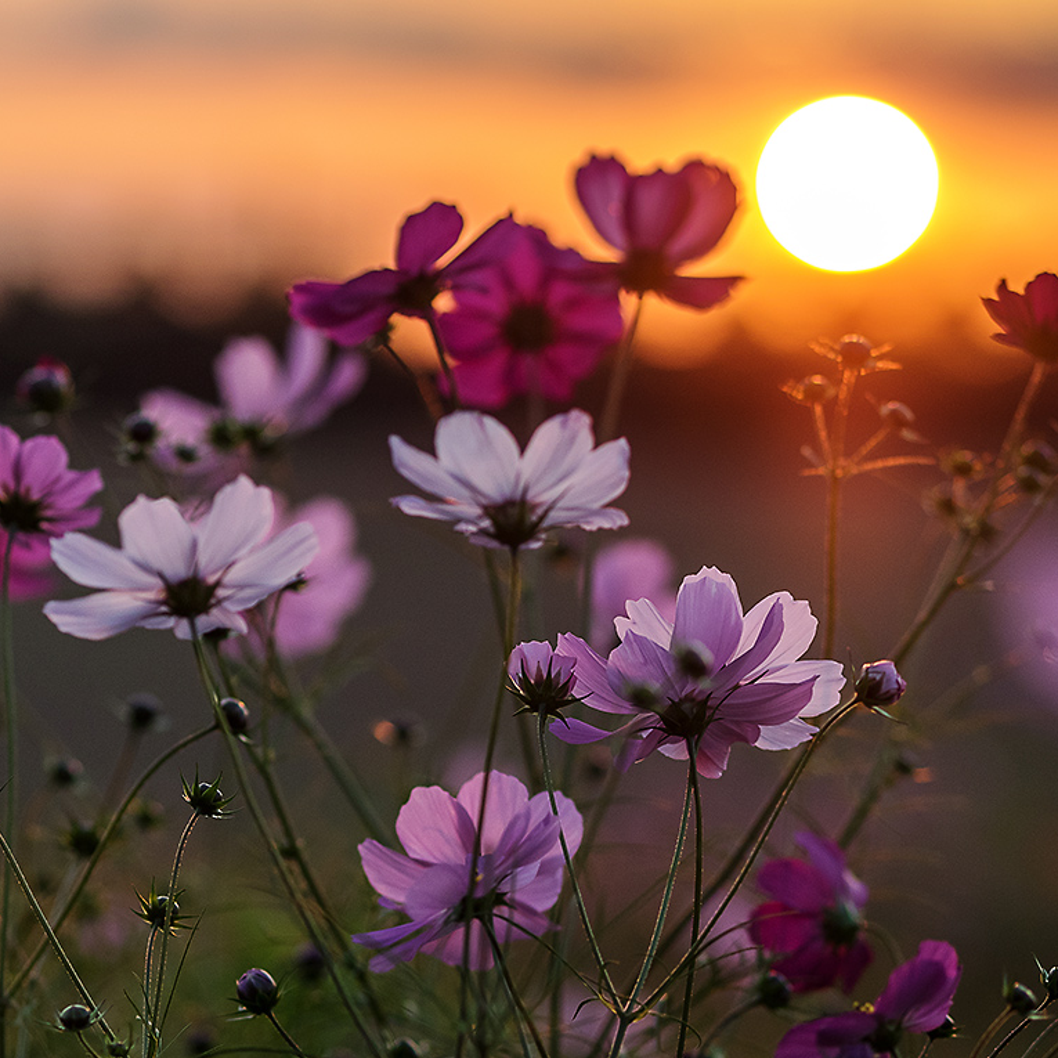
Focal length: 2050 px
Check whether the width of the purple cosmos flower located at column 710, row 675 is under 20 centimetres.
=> yes
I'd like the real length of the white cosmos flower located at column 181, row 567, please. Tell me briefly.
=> Best guess, 7.5 centimetres.
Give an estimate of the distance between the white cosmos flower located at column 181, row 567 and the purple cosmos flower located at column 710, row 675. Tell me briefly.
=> 14.5 centimetres or so.
